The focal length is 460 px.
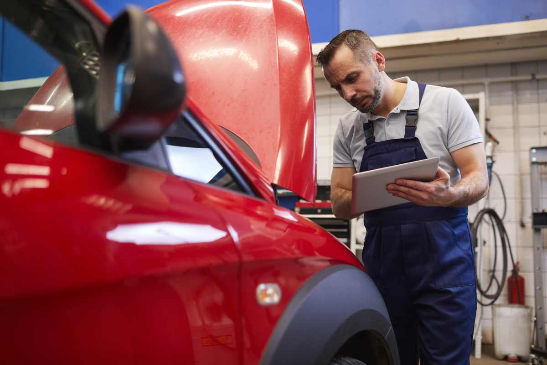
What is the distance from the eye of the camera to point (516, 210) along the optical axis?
4852 mm

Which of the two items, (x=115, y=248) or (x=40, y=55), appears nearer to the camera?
(x=115, y=248)

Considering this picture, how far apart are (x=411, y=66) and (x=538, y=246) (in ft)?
7.26

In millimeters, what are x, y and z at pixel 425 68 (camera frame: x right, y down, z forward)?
(1692, -1266, 5082)

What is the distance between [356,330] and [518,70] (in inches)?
191

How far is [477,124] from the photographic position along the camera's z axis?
64.9 inches

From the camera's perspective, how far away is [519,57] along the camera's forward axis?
185 inches

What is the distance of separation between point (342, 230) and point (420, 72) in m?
2.11

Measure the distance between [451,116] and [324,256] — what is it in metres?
0.91

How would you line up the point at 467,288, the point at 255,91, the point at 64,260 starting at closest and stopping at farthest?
the point at 64,260, the point at 255,91, the point at 467,288

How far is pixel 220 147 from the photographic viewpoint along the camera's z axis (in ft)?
2.99

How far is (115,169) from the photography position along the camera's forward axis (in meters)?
0.61

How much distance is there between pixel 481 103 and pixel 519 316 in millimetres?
2059

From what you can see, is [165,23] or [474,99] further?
[474,99]

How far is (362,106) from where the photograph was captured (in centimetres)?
173

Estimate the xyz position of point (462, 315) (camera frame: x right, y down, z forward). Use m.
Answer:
(0.63, 0.44, 1.51)

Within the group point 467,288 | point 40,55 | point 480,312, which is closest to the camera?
point 40,55

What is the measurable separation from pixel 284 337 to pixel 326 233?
37 centimetres

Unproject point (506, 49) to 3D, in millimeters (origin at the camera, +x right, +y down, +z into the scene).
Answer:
(2298, -1310, 4500)

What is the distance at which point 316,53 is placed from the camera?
4512 mm

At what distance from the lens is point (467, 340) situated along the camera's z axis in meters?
1.52

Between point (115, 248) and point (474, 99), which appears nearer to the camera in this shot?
point (115, 248)

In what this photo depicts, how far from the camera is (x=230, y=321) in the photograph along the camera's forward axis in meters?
0.72
